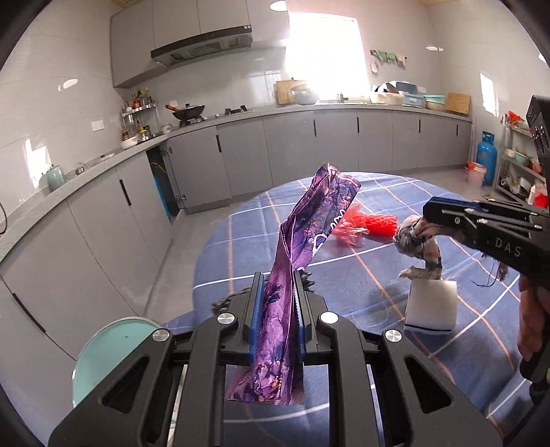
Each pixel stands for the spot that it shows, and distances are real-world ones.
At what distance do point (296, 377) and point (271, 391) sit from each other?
0.047ft

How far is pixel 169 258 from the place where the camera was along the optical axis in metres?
1.337

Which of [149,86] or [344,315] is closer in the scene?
[344,315]

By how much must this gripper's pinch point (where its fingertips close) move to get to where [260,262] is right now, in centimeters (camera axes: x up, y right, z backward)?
(-1.8, -2.1, -17.1)

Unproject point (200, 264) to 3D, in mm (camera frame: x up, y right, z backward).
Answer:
(-60, -115, -311)

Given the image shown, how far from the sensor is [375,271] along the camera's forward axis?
0.841 ft

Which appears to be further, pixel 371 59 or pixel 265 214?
pixel 371 59

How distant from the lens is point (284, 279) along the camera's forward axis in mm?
112

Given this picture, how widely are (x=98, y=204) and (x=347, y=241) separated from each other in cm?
93.1

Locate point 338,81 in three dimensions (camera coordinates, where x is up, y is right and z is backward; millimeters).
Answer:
(1646, 721, -1935)

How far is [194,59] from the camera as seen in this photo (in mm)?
1589

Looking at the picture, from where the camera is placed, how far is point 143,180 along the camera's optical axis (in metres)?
1.092

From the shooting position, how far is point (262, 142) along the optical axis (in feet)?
5.510

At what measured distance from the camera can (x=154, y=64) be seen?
4.269 feet

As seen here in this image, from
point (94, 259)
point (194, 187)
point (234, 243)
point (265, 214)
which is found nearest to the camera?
point (234, 243)

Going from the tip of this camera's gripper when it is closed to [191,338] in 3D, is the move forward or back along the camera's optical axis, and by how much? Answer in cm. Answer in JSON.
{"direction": "back", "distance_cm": 6.2}

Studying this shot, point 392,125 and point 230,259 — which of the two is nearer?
point 230,259

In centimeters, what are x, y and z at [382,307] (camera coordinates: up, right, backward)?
(-9.3, 12.2, -20.6)

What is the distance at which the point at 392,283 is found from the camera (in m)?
0.232

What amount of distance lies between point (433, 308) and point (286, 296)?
0.514ft

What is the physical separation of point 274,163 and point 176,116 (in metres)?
1.020

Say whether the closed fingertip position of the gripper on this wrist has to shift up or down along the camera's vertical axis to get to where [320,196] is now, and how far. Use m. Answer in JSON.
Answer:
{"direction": "up", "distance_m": 0.058}

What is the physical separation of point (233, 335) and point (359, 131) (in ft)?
6.727

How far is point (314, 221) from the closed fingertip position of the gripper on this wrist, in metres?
0.055

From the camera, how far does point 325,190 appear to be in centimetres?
17.3

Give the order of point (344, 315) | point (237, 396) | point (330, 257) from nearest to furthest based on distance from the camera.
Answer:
point (237, 396) < point (344, 315) < point (330, 257)

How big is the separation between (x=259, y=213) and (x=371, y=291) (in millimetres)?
264
